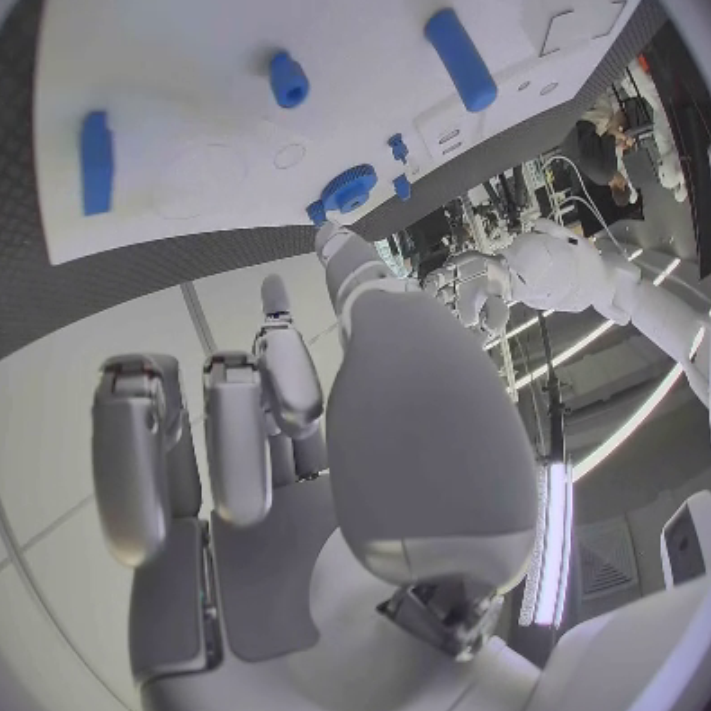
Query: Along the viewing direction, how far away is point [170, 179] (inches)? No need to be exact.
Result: Point [170, 179] sits 4 in from the camera.
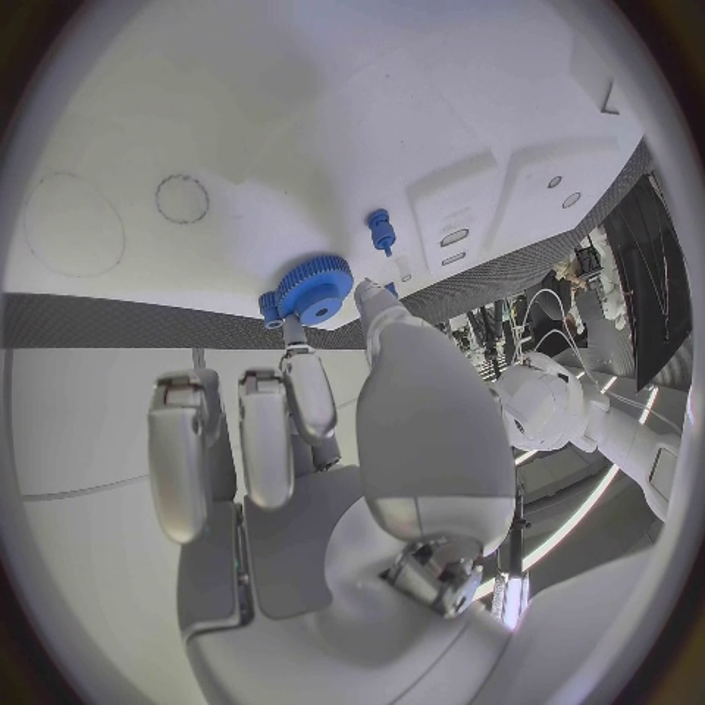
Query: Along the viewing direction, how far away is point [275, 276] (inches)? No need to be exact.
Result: Point [275, 276] sits 5 in from the camera.
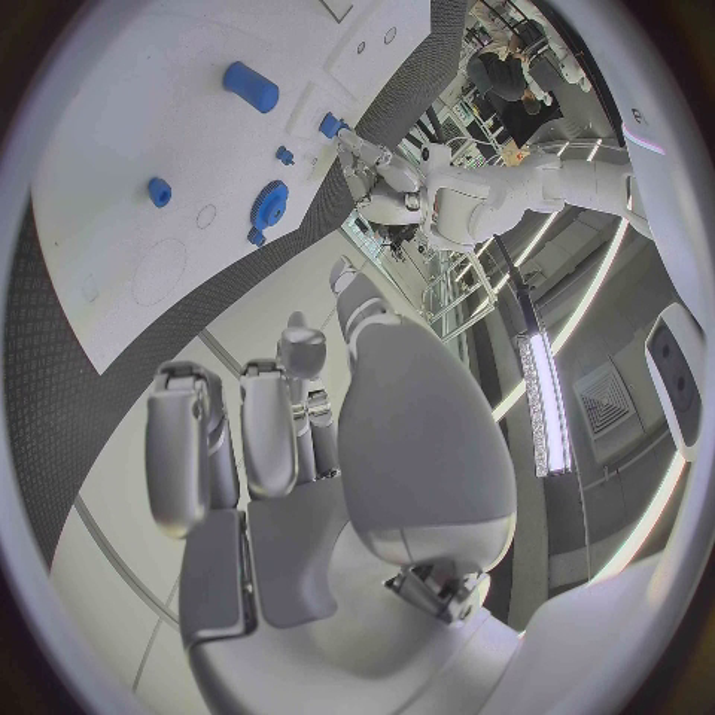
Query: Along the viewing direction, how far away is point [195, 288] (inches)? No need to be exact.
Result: Point [195, 288] sits 9 in from the camera.
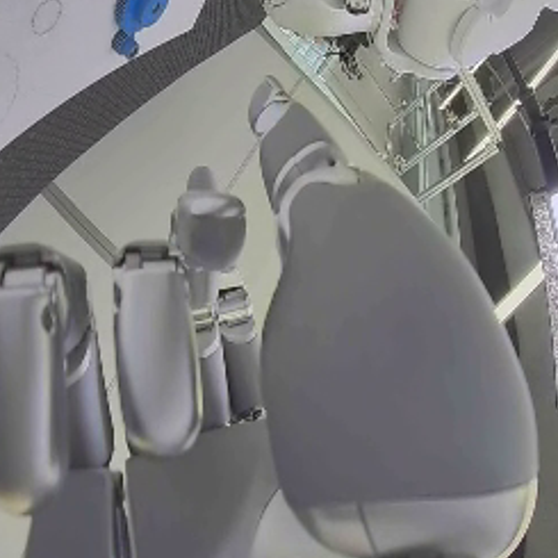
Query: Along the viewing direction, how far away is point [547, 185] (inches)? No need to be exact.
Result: Point [547, 185] sits 20 in from the camera.
